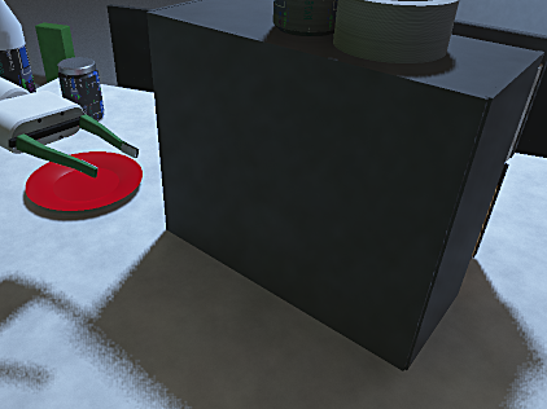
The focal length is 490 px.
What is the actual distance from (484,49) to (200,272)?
423 millimetres

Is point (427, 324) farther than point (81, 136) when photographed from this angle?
No

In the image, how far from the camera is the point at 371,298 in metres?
0.53

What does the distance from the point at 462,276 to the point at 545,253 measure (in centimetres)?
20.1

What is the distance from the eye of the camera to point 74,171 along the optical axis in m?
0.84

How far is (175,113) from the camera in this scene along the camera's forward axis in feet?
1.95

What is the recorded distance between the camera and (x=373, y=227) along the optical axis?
0.48m

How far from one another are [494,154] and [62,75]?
81.9 centimetres

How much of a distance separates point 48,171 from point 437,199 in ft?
2.18

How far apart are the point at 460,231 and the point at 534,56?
0.17 meters

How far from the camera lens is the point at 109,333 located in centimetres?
56.1

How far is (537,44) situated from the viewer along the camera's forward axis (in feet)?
1.80

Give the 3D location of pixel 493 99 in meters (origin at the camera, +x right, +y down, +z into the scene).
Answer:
(0.162, -0.078, 0.368)

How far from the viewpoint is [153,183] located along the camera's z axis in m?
0.83

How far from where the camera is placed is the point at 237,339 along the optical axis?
56.5 centimetres

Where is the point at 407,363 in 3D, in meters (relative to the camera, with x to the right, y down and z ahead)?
(0.144, 0.171, 0.539)

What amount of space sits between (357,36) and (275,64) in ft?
0.27

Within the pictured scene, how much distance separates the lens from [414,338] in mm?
517

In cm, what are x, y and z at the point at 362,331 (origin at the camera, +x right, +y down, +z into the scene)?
(9.9, 14.3, 55.7)
